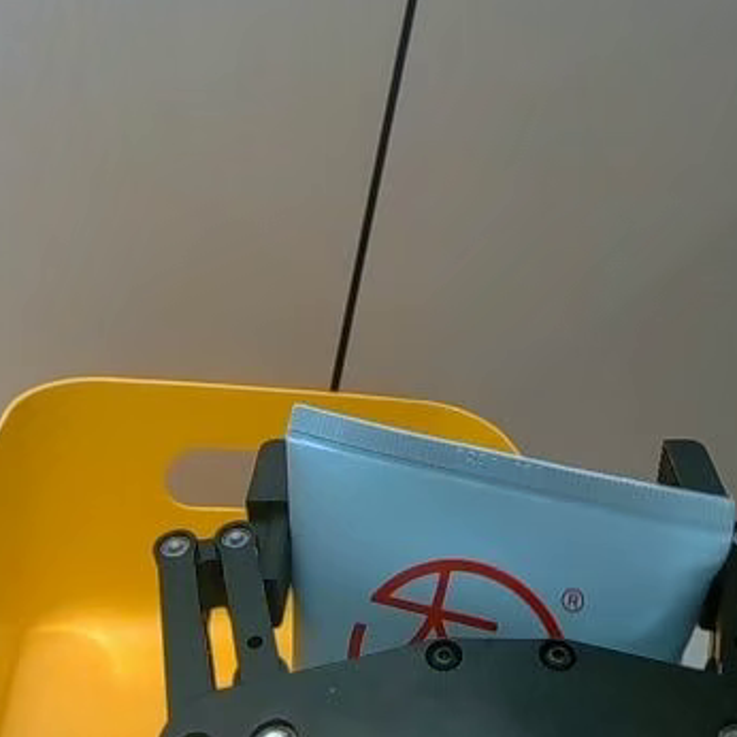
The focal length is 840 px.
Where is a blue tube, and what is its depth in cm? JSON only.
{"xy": [565, 531], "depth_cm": 14.4}
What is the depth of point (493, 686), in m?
0.12
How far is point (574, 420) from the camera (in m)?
0.45
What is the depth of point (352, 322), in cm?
39.4
